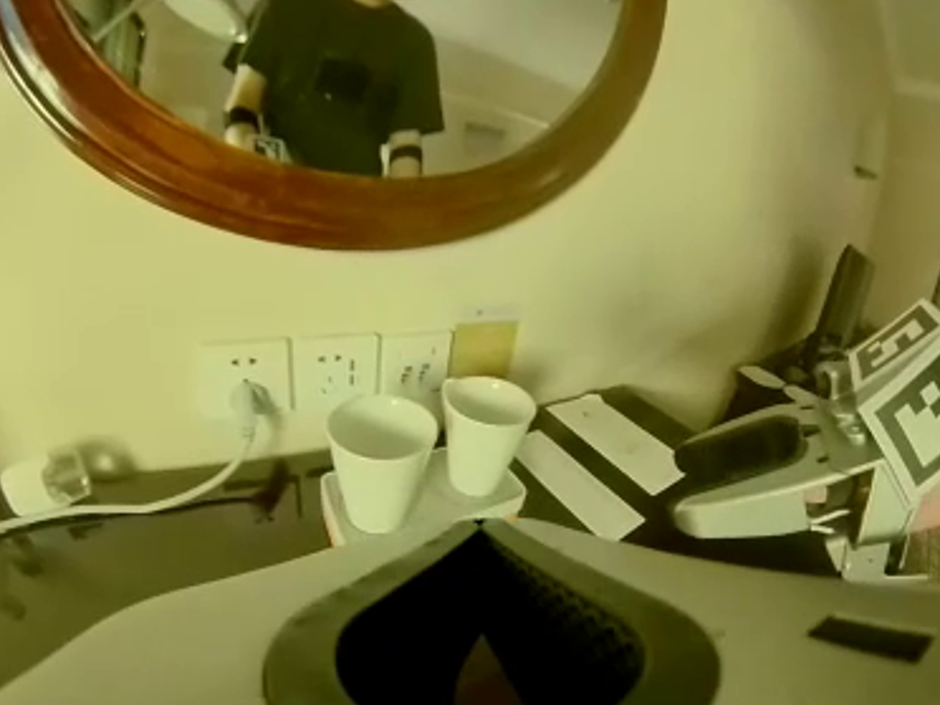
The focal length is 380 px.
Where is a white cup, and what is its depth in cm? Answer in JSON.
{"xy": [385, 438], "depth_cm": 31.1}
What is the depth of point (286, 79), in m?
0.28
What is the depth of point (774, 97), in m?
0.71
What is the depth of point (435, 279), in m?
0.43
